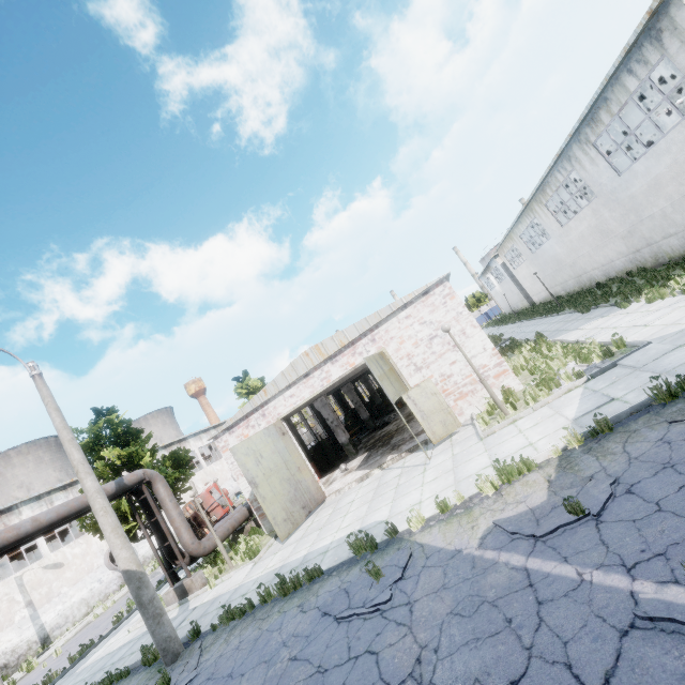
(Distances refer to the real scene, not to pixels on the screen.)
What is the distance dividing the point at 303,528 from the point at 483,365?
907 cm

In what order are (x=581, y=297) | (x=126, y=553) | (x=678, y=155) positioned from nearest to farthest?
(x=126, y=553) < (x=678, y=155) < (x=581, y=297)

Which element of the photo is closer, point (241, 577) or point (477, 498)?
point (477, 498)

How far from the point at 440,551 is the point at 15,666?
3142cm

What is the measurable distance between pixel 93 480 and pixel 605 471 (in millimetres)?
11860

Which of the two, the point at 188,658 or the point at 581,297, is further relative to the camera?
the point at 581,297

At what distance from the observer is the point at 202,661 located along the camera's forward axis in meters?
7.68

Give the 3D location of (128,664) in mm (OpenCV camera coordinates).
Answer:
(-6531, 9838, 10477)

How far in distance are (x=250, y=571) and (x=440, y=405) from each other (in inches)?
343

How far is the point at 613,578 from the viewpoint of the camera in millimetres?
3711

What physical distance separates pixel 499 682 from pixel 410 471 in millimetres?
8036

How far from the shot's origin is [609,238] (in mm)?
20062

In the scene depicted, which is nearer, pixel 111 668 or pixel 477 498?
pixel 477 498

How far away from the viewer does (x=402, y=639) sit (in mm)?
4719

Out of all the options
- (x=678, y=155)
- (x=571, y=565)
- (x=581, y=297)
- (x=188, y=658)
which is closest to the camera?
(x=571, y=565)

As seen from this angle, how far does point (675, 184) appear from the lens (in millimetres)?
13984

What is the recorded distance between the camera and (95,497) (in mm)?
9266

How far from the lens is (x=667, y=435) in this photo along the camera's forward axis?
17.6 feet

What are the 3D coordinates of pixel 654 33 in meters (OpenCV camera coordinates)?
(10.23, -10.12, 11.23)

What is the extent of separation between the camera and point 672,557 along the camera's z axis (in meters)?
3.54

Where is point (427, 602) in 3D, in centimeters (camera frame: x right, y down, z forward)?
(127, 387, 511)

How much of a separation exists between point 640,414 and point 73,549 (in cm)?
3703

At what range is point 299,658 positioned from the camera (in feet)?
18.7
